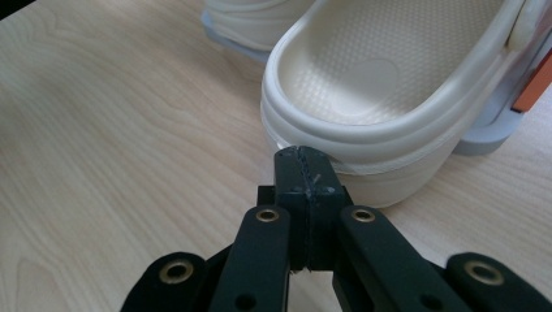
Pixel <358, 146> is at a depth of 9 centimetres.
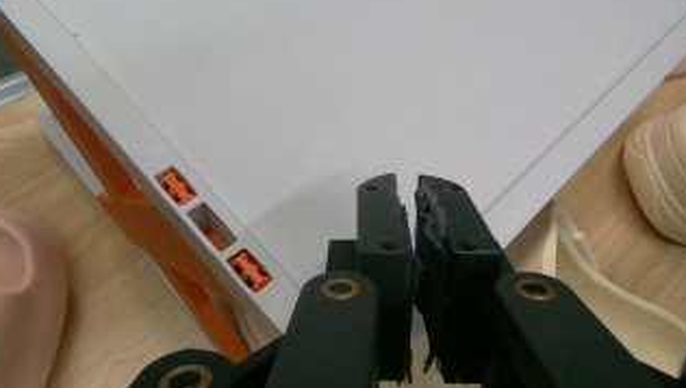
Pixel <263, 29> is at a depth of 14 centimetres.
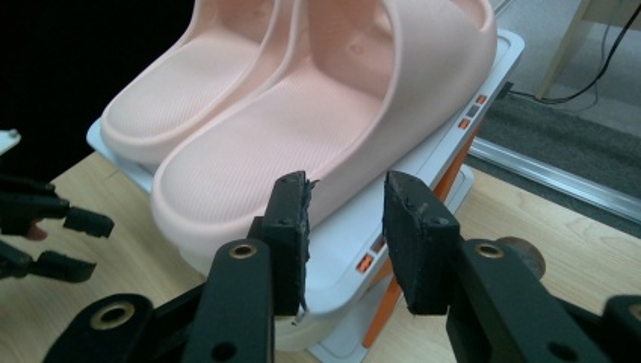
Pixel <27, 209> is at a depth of 28 centimetres.
